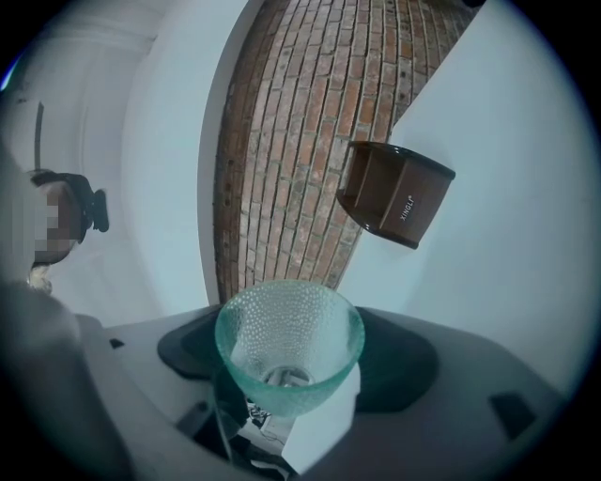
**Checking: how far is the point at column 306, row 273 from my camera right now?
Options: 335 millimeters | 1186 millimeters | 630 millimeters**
630 millimeters

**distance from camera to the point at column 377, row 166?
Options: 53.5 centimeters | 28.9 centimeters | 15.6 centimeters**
15.6 centimeters

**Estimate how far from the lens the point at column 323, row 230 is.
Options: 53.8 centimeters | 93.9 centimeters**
53.8 centimeters

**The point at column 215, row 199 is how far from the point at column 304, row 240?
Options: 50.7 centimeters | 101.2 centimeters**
50.7 centimeters

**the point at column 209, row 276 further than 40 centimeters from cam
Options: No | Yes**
Yes

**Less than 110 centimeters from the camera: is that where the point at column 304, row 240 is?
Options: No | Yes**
Yes

